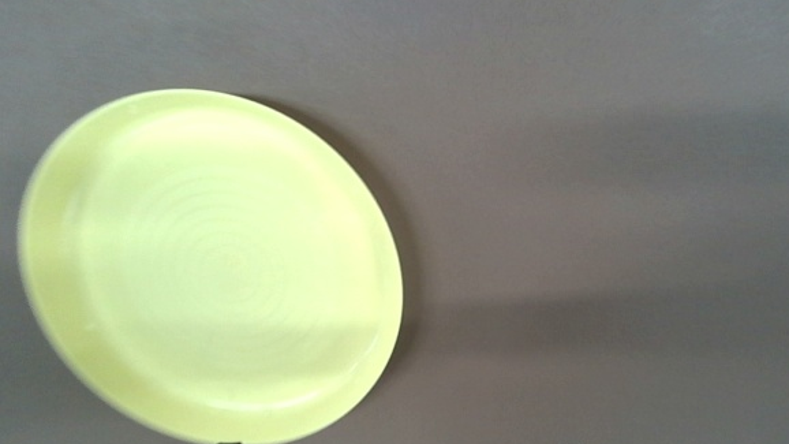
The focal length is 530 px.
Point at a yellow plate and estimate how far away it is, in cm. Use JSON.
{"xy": [210, 268], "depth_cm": 26.9}
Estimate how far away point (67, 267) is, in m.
0.265
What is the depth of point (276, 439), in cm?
28.8
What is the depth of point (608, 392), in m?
0.289
